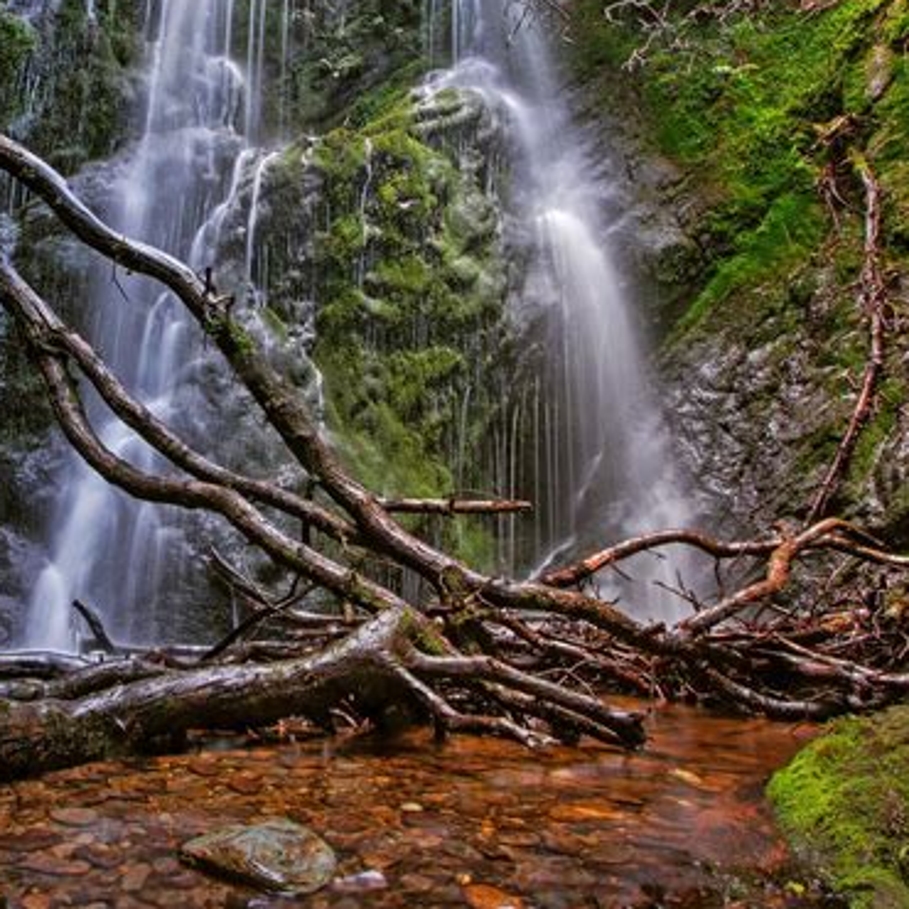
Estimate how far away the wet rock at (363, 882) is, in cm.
197.8
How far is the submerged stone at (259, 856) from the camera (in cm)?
202.4
